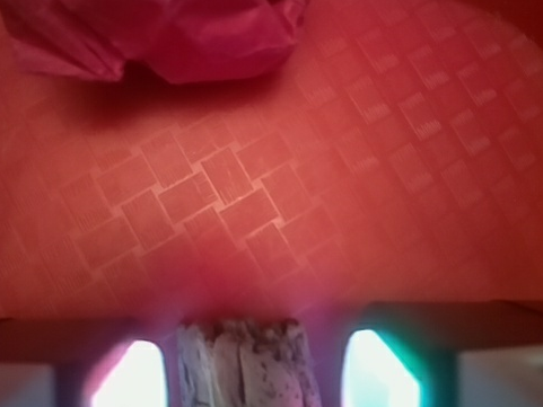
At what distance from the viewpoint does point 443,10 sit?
83 mm

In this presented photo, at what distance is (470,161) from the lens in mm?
80

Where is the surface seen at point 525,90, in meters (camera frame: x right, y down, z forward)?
(0.058, -0.026, 0.084)

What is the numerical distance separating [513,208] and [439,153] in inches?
0.79

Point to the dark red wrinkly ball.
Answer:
[147, 5]

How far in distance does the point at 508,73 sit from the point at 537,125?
0.013 metres

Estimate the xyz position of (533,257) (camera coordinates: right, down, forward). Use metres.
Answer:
(0.056, 0.012, 0.080)

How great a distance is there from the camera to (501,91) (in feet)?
0.273

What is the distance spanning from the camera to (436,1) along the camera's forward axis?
0.272ft

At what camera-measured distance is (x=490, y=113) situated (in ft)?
0.269

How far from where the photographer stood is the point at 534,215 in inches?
3.21

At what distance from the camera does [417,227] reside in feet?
0.252

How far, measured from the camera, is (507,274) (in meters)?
0.079

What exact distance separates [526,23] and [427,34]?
0.081 ft
